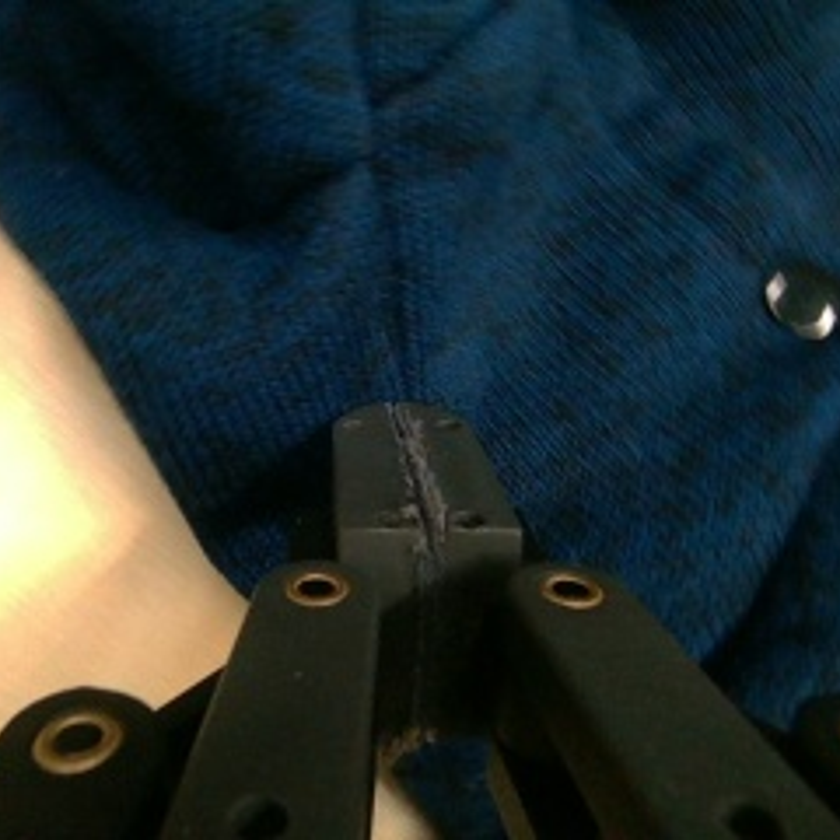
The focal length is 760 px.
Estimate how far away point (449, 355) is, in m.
0.104
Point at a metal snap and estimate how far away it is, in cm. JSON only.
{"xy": [799, 306], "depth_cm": 12.5}
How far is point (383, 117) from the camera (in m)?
0.110
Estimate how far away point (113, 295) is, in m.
0.094
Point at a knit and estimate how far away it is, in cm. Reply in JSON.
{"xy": [642, 194], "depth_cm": 12.7}
